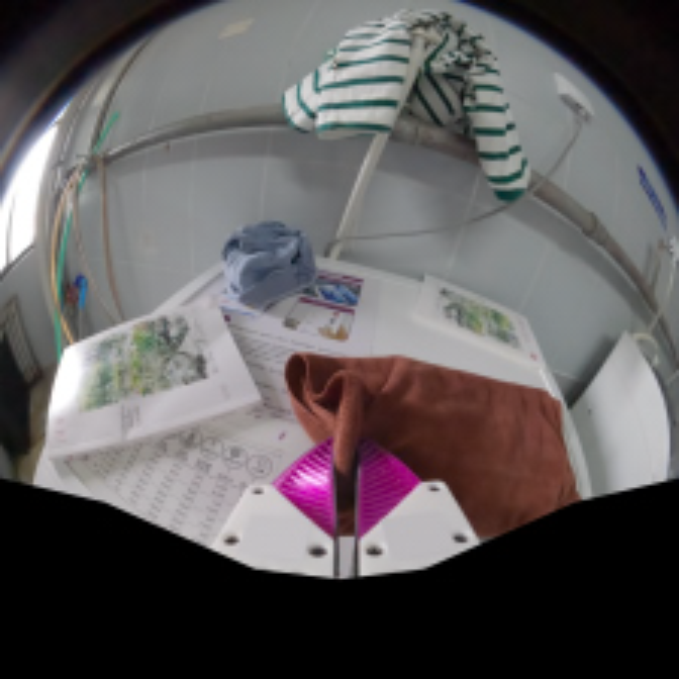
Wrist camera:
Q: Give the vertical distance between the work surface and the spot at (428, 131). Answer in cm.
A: 27.6
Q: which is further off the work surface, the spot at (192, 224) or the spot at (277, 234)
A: spot at (277, 234)
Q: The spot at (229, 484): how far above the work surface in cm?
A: 0.0
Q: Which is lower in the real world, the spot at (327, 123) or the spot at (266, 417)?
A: spot at (266, 417)
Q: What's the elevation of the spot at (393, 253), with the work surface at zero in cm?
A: 3.6
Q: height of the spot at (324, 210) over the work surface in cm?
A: 8.9
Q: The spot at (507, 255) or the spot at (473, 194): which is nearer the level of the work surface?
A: spot at (507, 255)
